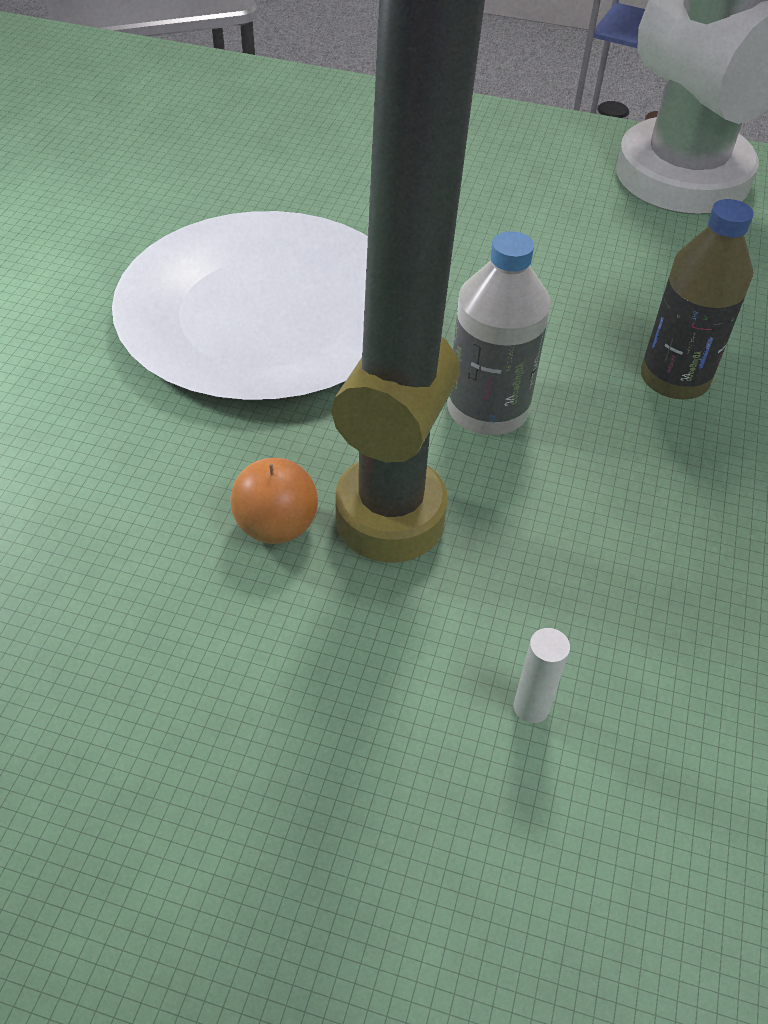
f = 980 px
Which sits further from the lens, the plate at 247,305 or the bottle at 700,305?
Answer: plate
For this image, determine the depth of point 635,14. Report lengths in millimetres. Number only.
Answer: 1926
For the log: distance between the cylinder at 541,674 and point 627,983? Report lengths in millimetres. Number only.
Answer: 173
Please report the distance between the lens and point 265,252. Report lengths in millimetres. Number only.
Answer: 937
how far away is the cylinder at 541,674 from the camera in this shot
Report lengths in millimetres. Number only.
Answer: 587
